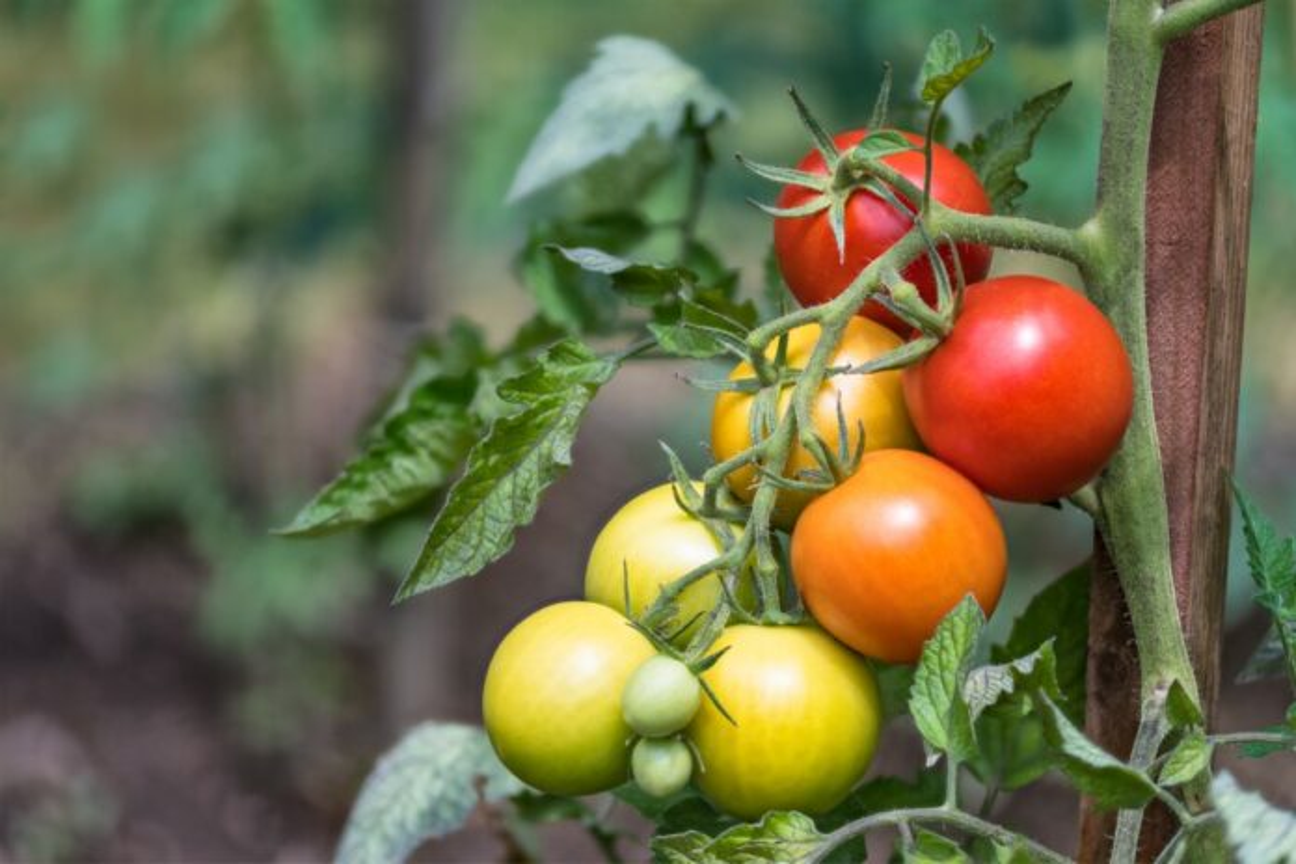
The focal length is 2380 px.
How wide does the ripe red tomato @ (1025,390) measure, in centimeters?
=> I'd say 5.7 cm.
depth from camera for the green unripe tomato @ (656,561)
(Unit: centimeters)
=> 64.2 cm or so.
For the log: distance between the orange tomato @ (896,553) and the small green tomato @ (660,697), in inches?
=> About 2.8 in.
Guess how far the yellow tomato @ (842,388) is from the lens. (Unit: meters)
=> Its depth is about 0.647 m.
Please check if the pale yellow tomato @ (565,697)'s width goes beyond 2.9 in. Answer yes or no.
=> no
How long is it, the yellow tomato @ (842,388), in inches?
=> It measures roughly 2.3 in.
